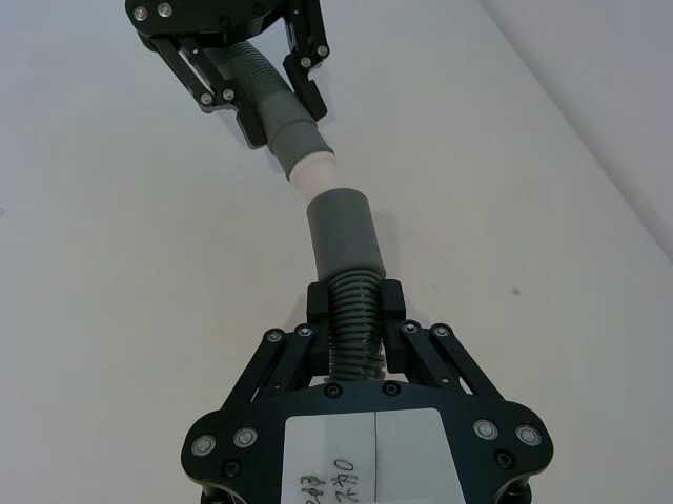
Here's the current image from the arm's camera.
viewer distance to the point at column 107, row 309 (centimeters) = 22.3
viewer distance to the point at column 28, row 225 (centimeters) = 23.6
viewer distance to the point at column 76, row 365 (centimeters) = 20.9
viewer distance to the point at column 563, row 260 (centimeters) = 27.4
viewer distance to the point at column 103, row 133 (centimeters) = 26.8
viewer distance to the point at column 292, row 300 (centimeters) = 23.8
